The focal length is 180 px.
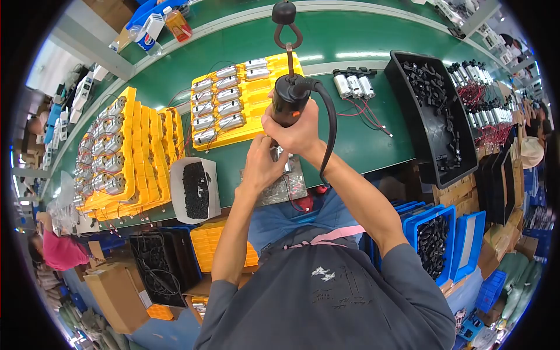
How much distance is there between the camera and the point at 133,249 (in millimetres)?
603

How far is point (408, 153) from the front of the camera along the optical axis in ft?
1.404

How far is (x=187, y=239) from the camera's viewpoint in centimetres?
80.8

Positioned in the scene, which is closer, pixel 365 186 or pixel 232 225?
pixel 365 186

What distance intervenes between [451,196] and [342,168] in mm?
881

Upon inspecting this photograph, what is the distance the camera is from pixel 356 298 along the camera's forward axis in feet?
0.634

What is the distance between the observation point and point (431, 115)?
429 millimetres

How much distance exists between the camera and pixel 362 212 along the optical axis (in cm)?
28.8

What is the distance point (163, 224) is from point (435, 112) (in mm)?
1548

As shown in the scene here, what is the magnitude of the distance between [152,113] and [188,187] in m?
0.215

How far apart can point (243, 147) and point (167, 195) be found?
22.3 centimetres

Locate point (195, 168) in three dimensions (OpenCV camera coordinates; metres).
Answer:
(-0.235, -0.017, 0.423)

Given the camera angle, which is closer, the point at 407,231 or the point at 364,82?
the point at 364,82

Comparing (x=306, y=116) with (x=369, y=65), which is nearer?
(x=306, y=116)

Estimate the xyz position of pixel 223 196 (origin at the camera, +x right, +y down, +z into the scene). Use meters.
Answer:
(-0.161, 0.056, 0.441)

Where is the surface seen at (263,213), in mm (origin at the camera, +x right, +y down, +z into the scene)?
(-75, 131, 597)

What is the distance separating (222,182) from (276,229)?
0.236 meters

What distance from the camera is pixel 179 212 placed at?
1.206 ft

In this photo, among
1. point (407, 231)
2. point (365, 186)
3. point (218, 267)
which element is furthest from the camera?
point (407, 231)

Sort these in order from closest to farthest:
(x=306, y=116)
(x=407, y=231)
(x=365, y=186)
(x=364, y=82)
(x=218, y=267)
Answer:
1. (x=306, y=116)
2. (x=365, y=186)
3. (x=218, y=267)
4. (x=364, y=82)
5. (x=407, y=231)

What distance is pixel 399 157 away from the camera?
1.414ft

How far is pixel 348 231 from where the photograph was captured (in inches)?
21.00

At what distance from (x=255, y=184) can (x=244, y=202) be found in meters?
0.042
